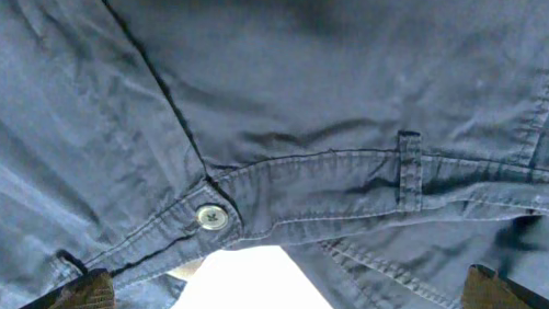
Relative to the camera, the spot at pixel <78, 88> sits at a depth of 20.2 cm.
Relative to the camera, the spot at pixel <102, 266> sits at a depth of 23.0 cm.
Relative to the camera, the spot at pixel <238, 144> sits at a depth of 19.4 cm.
Relative to the camera, the spot at pixel <376, 252> sits at a depth of 22.5 cm.
Relative to the camera, the spot at pixel <238, 43> sits at a depth of 18.1 cm.
Relative to the camera, the spot at pixel <404, 65> sits at a depth of 18.7 cm.
The Euclidean distance from the spot at pixel <238, 144> to the spot at pixel <404, 65> measures 9.8 cm.
